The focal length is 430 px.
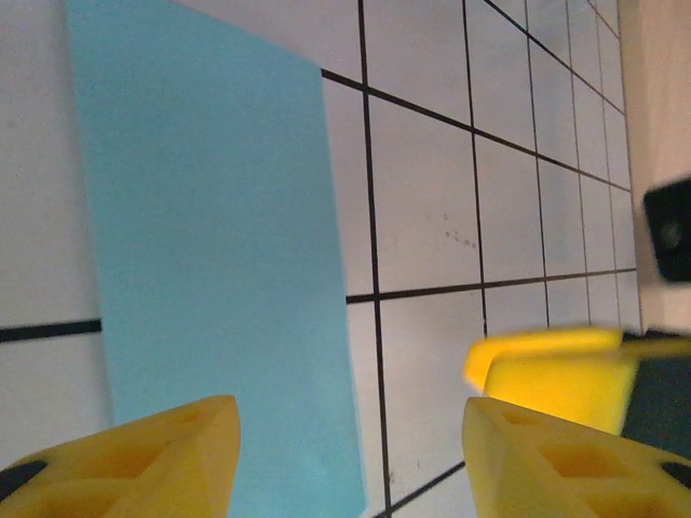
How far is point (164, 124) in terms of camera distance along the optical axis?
5.41 inches

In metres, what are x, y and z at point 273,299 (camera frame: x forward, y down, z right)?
(0.162, 0.014, -0.026)

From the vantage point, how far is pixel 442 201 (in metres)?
0.24

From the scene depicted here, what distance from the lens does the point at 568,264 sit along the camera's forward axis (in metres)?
0.38

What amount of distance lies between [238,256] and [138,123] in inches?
2.08

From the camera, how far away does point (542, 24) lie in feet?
1.22

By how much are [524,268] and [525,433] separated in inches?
10.33

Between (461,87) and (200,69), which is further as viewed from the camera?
(461,87)

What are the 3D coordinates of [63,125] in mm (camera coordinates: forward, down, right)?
(118, -38, -78)

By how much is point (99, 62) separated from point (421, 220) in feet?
0.52

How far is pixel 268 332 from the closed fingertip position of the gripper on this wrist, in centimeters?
7.2

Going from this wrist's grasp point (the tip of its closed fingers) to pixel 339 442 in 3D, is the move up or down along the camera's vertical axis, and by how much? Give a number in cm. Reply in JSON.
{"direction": "down", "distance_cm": 4.3}

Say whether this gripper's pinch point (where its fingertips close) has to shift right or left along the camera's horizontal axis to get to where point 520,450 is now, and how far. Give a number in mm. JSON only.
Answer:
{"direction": "right", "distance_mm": 27}

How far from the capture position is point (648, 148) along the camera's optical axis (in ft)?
1.88

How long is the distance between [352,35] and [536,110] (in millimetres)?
213

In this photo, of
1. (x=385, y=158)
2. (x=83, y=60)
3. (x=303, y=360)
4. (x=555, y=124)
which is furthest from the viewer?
(x=555, y=124)

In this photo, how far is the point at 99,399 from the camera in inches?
4.72

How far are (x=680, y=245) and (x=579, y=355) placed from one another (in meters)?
0.08

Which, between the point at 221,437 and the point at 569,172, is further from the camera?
the point at 569,172

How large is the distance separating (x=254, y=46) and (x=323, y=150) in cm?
4.8

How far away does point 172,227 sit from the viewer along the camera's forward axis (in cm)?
13.7

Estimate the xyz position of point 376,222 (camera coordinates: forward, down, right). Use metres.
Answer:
(0.205, -0.019, 0.016)

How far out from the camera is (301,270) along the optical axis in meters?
0.17

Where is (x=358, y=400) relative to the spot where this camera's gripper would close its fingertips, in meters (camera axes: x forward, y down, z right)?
(0.096, 0.028, 0.005)

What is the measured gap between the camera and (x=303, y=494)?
0.17 m

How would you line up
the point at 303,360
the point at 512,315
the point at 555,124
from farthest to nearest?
the point at 555,124 → the point at 512,315 → the point at 303,360
